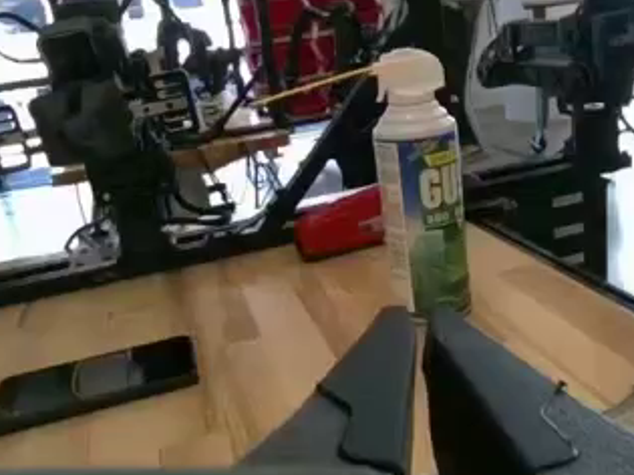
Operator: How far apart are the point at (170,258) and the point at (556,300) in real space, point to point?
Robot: Somewhere around 16.7 in.
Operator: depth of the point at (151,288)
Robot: Around 27.2 in.
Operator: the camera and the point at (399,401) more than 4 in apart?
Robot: No
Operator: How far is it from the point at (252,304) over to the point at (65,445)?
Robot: Straight line: 8.2 in.
